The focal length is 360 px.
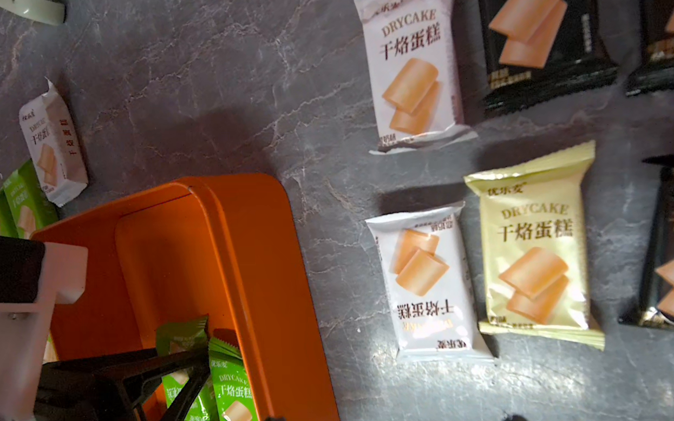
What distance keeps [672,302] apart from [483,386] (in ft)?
0.323

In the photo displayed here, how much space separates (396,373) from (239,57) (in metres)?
0.209

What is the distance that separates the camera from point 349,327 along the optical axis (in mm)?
228

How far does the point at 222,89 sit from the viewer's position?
259mm

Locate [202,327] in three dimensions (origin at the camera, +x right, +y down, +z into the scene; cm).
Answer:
(-9.8, 8.3, 28.5)

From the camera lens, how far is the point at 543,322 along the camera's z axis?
154mm

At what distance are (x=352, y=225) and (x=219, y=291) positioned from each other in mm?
123

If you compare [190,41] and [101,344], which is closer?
[190,41]

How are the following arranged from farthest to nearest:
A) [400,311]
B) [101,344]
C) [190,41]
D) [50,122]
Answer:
[50,122] → [101,344] → [190,41] → [400,311]

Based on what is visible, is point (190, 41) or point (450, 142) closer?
point (450, 142)

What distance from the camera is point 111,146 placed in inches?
12.91

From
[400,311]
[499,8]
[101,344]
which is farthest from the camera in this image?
[101,344]

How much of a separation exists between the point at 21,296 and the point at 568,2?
0.291m

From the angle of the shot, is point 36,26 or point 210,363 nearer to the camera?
point 210,363

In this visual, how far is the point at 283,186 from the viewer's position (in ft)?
0.793

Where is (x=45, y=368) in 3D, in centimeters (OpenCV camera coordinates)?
(-17.8, 9.3, 24.9)

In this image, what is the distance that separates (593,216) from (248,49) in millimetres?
215

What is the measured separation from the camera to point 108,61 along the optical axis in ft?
1.037

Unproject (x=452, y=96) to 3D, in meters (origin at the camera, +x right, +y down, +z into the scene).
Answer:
(0.053, -0.048, 0.162)

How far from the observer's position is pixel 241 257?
7.72 inches

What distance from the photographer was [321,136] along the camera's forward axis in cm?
22.3

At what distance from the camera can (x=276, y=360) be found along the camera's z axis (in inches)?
7.95
